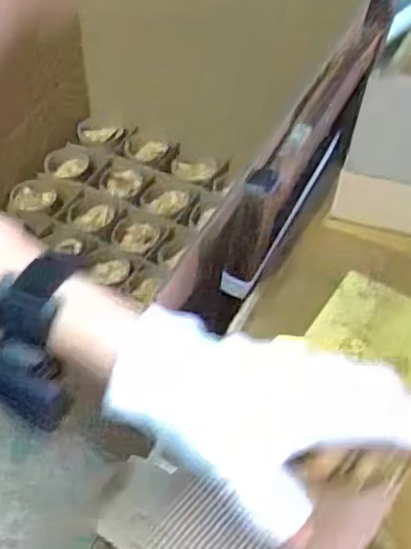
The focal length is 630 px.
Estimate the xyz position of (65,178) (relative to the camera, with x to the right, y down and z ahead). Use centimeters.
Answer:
(-26.4, -17.1, 119.5)

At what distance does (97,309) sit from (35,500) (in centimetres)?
112.2

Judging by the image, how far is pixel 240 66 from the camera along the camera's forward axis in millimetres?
1122

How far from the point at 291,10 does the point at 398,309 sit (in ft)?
1.764

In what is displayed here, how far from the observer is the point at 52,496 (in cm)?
131.3

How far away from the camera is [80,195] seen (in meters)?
1.156

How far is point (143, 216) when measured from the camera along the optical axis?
1.135m

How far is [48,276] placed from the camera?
1.112 feet

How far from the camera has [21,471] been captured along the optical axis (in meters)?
1.341

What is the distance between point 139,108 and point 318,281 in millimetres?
711

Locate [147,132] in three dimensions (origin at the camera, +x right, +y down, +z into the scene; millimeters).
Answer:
(-120, -263, 1282)

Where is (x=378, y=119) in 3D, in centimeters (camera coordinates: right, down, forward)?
(17.7, -15.6, 73.7)

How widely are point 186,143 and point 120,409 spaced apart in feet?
3.283

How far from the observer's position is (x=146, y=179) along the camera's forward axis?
4.012 ft

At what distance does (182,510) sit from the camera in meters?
0.415

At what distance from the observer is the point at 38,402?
358mm
